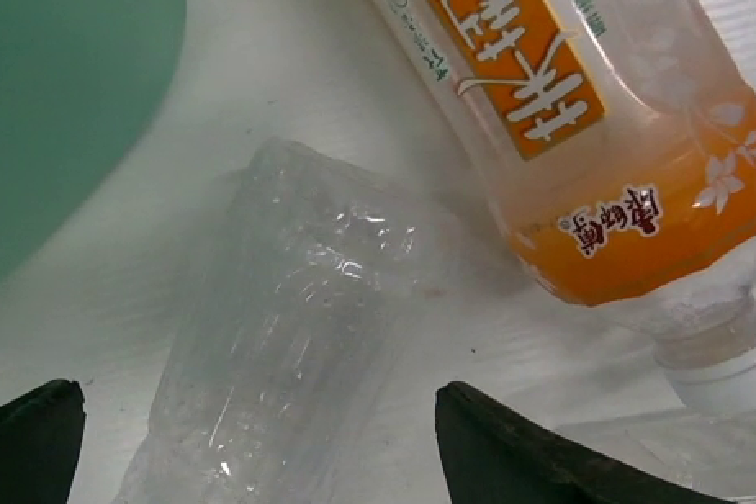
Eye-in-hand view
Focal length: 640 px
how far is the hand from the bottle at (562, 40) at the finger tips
Around 101 millimeters.
